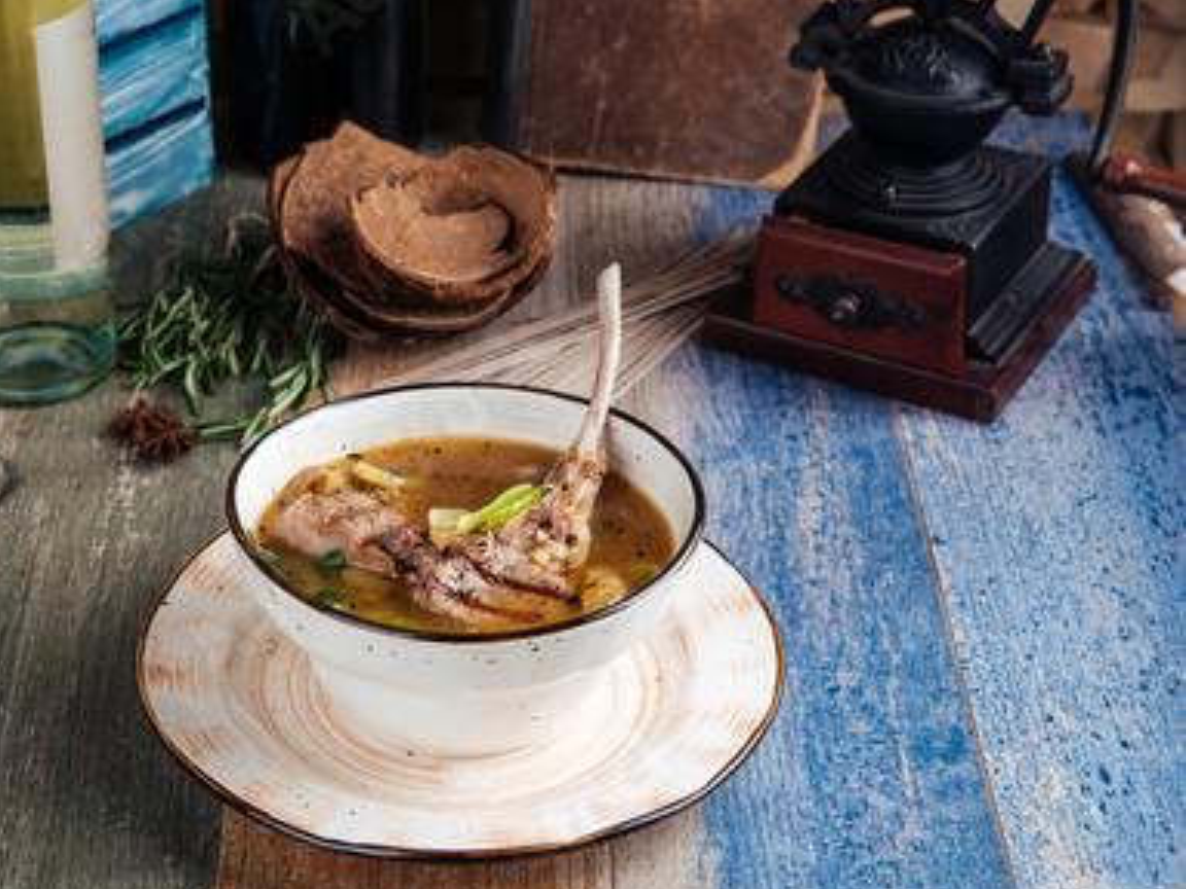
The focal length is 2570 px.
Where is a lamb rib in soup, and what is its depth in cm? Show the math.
Location: (486, 557)
Edge pixels: (310, 554), (603, 464)
Apparent size = sqrt((603 - 310)^2 + (554 - 464)^2) = 307 px
Physical size ≈ 10.2 cm
Distance = focal length * physical size / apparent size = 2570 * 10.2 / 307 = 85.4 cm
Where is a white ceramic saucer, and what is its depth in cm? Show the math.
Location: (443, 797)
Edge pixels: (146, 711), (764, 730)
Apparent size = sqrt((764 - 146)^2 + (730 - 711)^2) = 618 px
Physical size ≈ 20.7 cm
Distance = focal length * physical size / apparent size = 2570 * 20.7 / 618 = 86.1 cm
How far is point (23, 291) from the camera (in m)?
1.115
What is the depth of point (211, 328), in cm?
115.6
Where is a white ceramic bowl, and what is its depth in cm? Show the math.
Location: (461, 665)
Edge pixels: (239, 547), (665, 597)
Apparent size = sqrt((665 - 239)^2 + (597 - 547)^2) = 429 px
Physical size ≈ 13.9 cm
Distance = focal length * physical size / apparent size = 2570 * 13.9 / 429 = 83.3 cm
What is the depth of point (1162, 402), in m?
1.115
